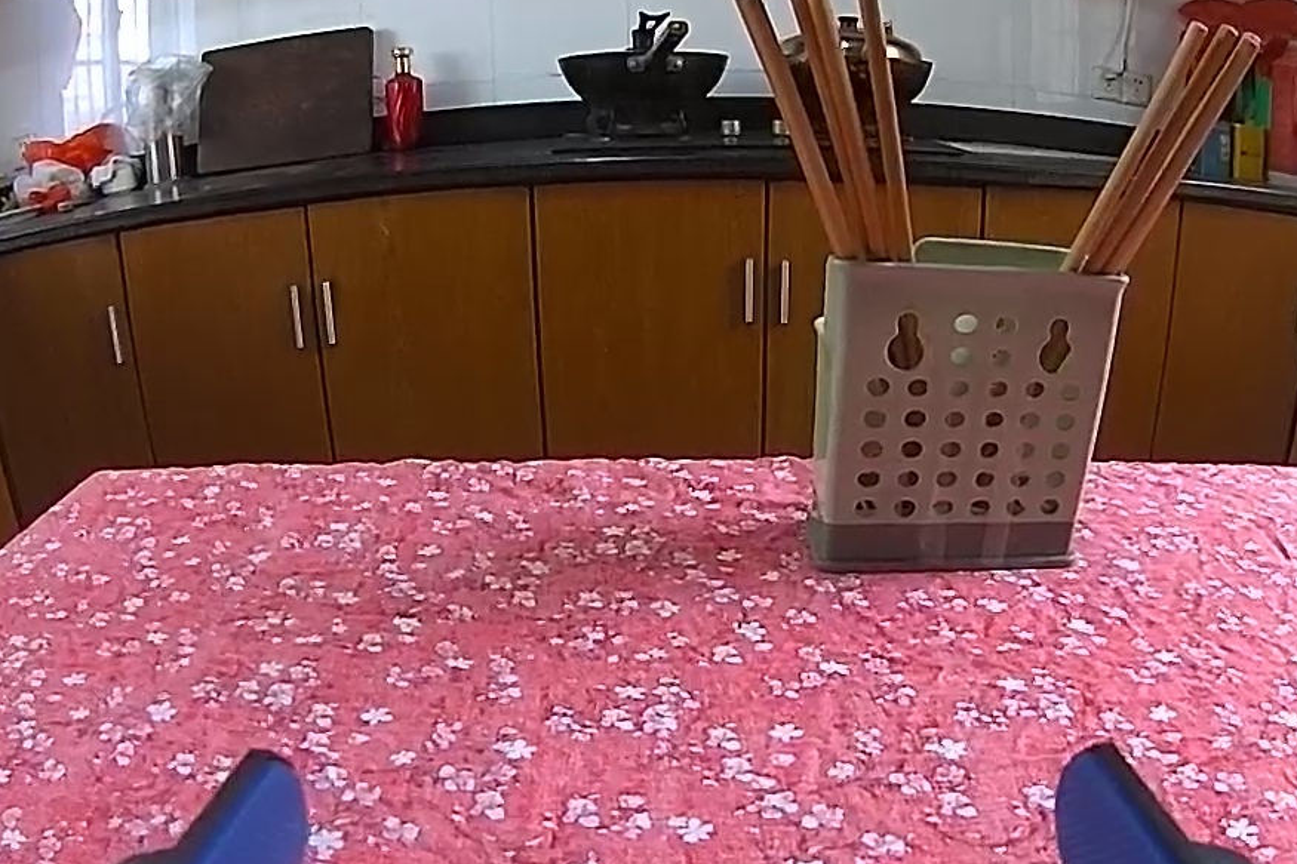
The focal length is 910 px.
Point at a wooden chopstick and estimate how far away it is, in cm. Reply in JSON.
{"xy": [832, 206], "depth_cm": 33.4}
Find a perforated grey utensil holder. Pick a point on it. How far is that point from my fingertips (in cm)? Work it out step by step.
Where the fingertips would meet: at (682, 745), depth: about 13.1 cm
Perforated grey utensil holder: at (964, 366), depth: about 36.9 cm
Ahead = object depth - fingertip depth = 36.9 - 13.1 = 23.8 cm
Right of the fingertips: about 11.8 cm
Down from the fingertips: about -9.4 cm
Straight-line distance = sqrt(ahead^2 + right^2 + down^2) = sqrt(23.8^2 + 11.8^2 + (-9.4)^2) = 28.2 cm
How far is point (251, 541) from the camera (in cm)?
43.1
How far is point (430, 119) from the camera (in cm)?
180.4
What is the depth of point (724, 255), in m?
1.441
